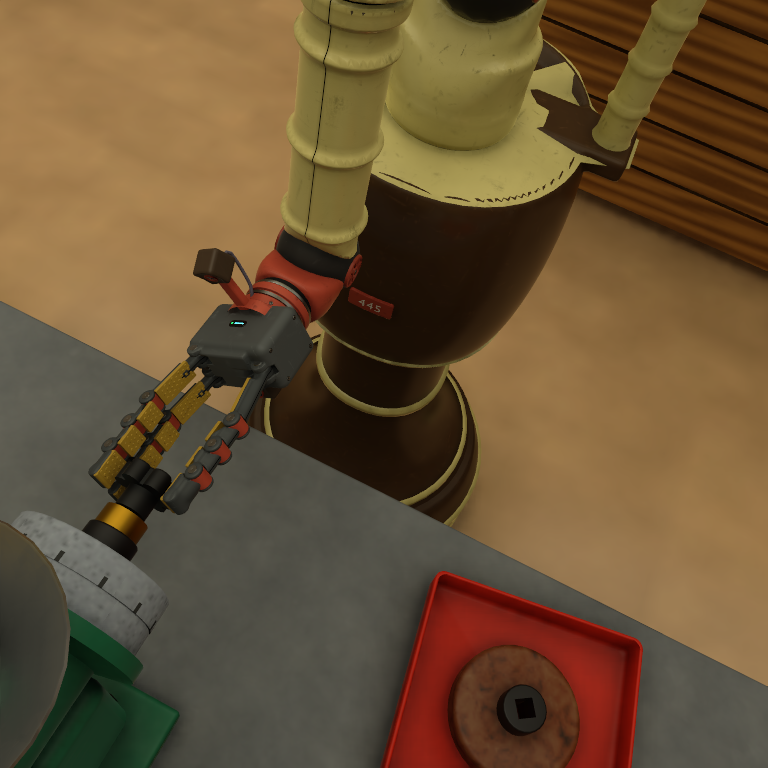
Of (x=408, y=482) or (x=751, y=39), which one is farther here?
(x=751, y=39)

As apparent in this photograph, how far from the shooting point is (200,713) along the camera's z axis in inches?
26.68

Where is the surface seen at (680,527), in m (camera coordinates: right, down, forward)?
(0.712, 0.345, 1.771)

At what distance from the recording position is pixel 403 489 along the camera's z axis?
146.0cm

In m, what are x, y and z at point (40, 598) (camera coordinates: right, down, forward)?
(-0.183, 0.114, 0.393)

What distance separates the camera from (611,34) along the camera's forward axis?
188.8 cm

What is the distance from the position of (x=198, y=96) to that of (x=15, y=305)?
927 mm

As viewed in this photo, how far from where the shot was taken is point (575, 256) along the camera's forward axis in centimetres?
219.9

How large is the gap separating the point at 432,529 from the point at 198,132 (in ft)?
5.892

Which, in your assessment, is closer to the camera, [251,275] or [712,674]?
[712,674]

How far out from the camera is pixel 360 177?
2.019 ft

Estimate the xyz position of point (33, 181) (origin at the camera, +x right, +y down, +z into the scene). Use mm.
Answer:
(-962, -556, 2023)

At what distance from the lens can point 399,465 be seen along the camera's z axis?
56.58 inches

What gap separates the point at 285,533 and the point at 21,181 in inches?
66.12

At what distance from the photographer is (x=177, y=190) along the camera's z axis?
208.8 cm

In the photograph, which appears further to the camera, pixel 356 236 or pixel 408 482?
pixel 408 482

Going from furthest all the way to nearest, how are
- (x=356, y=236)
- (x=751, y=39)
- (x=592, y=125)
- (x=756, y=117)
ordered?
(x=756, y=117), (x=751, y=39), (x=592, y=125), (x=356, y=236)

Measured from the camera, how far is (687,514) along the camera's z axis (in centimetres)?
179.3

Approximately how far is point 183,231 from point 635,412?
1.305 m

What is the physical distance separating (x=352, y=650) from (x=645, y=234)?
1.927m

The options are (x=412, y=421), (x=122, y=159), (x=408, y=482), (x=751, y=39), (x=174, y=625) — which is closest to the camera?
(x=174, y=625)

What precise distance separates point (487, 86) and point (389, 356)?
402mm

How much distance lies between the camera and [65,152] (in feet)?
6.881
